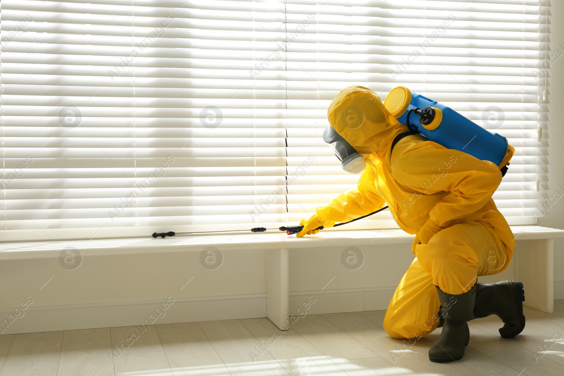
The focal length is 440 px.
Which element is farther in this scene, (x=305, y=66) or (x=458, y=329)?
(x=305, y=66)

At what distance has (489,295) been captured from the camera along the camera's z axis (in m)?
2.12

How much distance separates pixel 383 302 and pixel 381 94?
49.5 inches

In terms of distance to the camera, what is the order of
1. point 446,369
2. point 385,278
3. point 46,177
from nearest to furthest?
1. point 446,369
2. point 46,177
3. point 385,278

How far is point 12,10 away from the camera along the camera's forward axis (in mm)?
2279

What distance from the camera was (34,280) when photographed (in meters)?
2.30

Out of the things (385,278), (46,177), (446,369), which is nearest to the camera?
(446,369)

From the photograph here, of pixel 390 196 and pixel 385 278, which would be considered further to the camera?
pixel 385 278

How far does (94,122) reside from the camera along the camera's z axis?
2.34 m

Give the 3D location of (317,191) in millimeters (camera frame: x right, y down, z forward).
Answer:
(205, 21, 2582)

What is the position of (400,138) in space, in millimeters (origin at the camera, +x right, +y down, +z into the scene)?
(528, -221, 1967)

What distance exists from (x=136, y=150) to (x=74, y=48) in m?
0.62

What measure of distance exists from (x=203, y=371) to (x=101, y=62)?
164 cm

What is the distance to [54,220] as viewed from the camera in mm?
2328

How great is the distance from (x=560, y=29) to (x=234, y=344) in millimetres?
2815

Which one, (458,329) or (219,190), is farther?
(219,190)

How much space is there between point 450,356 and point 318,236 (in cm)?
84

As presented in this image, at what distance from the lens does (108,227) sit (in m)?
2.38

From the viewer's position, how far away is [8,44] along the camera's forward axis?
7.43 feet

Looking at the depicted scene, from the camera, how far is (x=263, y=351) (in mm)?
2018

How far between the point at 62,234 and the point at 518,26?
300 centimetres

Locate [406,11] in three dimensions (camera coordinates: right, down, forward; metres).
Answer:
(0.76, -1.08, 2.70)

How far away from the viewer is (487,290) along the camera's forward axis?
2121mm
